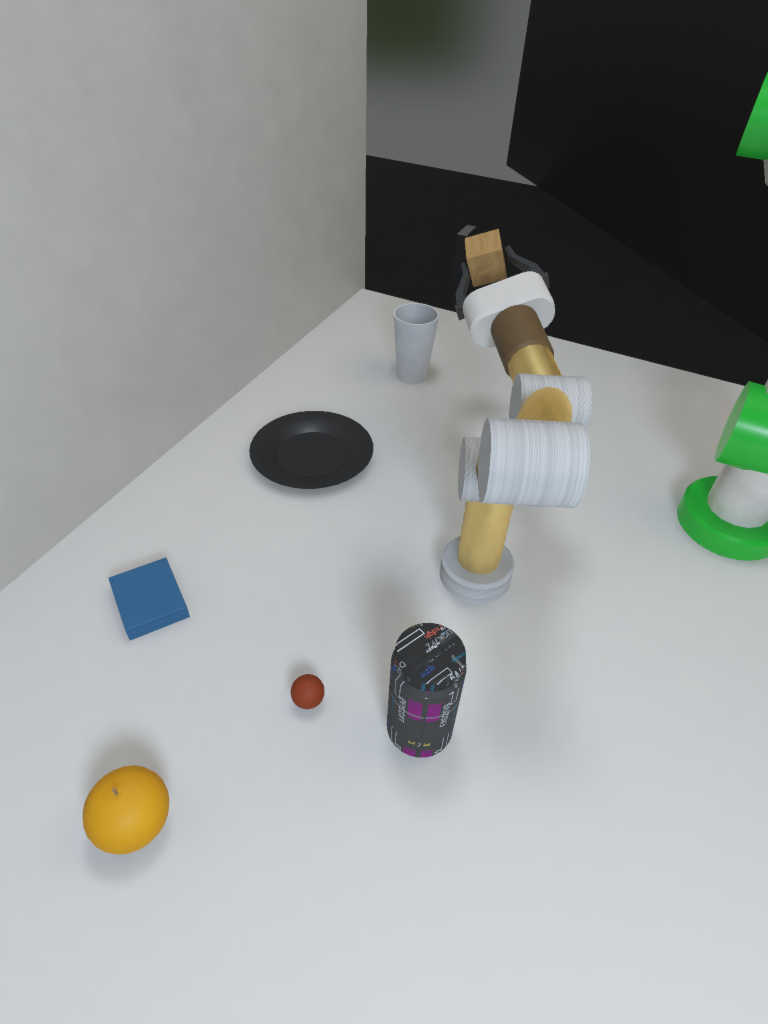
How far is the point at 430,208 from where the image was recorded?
4.21 meters

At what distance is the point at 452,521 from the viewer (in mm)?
814

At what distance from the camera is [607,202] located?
392.4 cm

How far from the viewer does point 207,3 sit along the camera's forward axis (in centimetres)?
70.0

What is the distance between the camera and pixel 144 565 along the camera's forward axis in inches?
28.37

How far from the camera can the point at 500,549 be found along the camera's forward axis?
68.8 centimetres

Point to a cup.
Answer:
[414,340]

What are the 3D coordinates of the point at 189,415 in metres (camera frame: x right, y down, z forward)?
(-0.284, -0.141, 0.915)

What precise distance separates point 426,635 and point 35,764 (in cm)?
38.2

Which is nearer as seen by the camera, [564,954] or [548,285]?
[564,954]

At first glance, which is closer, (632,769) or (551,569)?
(632,769)

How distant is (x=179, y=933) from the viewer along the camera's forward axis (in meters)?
0.49

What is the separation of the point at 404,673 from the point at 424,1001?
235mm

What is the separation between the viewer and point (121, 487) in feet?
2.74

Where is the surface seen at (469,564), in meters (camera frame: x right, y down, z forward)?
(0.096, 0.059, 0.701)

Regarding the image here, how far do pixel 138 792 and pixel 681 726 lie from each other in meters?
0.51

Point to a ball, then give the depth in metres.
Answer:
[307, 691], 0.601 metres

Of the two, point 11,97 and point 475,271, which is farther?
point 475,271

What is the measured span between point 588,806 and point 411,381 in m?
0.69
